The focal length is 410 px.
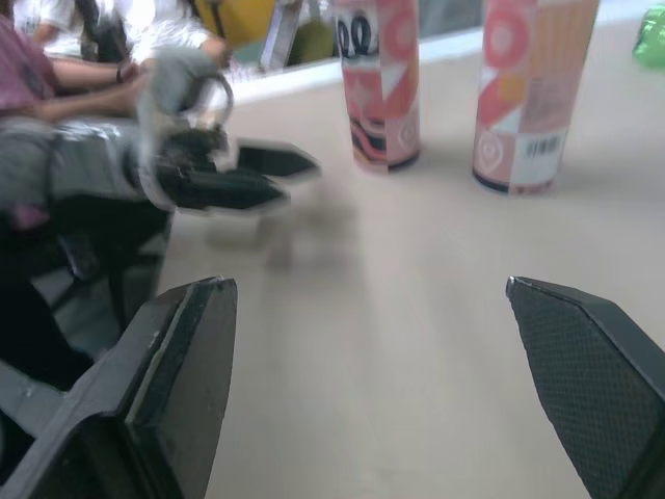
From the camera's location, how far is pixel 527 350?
0.094 m

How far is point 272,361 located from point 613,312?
182 mm

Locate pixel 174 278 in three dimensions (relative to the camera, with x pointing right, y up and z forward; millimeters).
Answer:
(-117, -20, 296)

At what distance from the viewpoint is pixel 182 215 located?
358 millimetres

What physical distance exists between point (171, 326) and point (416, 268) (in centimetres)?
21.2

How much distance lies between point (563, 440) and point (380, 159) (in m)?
0.300

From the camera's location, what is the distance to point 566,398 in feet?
0.256

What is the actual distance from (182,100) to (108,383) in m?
0.288

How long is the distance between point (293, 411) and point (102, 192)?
247 millimetres

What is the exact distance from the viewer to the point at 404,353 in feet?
0.707

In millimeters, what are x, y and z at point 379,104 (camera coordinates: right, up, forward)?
(36, 116, 324)

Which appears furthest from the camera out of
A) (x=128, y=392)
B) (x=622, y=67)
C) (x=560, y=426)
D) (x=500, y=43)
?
(x=622, y=67)

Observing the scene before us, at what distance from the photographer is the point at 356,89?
322mm

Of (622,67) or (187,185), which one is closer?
(187,185)

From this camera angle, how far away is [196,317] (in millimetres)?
72

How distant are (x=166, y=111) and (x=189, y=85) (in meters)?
0.026

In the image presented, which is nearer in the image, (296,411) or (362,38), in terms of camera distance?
(296,411)

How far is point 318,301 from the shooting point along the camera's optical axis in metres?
0.256

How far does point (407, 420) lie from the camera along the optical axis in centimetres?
18.8

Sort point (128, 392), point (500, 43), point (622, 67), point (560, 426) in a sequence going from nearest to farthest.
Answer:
1. point (128, 392)
2. point (560, 426)
3. point (500, 43)
4. point (622, 67)

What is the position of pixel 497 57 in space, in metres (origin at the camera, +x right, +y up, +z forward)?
(0.105, 0.124, 0.260)

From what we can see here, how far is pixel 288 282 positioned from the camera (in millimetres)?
274

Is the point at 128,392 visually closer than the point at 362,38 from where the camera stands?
Yes
